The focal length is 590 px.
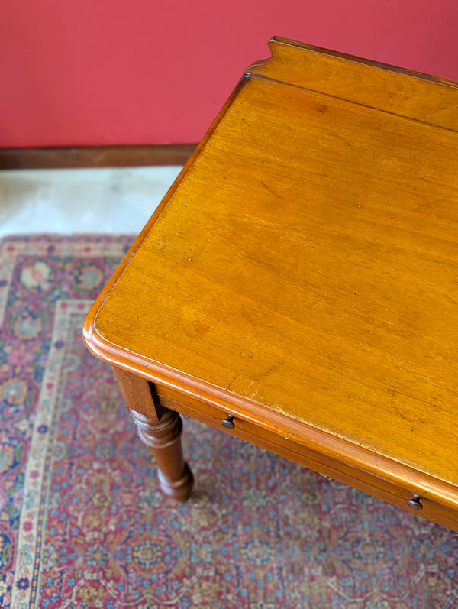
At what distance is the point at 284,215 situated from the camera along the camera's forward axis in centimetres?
102

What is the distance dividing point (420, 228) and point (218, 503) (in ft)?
2.96

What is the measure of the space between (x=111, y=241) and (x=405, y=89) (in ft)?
3.64

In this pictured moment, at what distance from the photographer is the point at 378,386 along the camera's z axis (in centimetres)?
86

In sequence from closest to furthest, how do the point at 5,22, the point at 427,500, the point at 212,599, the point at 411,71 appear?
the point at 427,500, the point at 411,71, the point at 212,599, the point at 5,22

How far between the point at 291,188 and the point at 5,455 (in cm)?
110

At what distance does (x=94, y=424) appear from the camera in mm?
1643

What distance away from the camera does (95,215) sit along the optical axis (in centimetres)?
203

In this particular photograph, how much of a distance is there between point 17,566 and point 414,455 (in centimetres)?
111

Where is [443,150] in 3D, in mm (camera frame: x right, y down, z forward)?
(393, -283, 1085)

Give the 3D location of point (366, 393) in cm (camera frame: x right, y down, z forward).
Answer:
(20, 13, 85)

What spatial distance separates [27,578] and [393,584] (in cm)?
89

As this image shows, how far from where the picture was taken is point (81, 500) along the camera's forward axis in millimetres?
1538

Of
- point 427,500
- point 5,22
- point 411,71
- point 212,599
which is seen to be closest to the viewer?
point 427,500

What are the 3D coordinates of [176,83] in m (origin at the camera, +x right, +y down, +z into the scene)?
(-0.16, -0.68, 1.83)

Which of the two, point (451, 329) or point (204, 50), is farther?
point (204, 50)

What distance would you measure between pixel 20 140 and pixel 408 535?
175 cm

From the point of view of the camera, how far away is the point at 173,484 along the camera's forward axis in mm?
1438

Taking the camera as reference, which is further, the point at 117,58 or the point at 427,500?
the point at 117,58

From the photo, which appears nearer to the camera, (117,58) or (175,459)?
(175,459)

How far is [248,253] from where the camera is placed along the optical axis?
0.98 metres

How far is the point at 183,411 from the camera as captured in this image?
104cm

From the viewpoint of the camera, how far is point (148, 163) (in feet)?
6.92
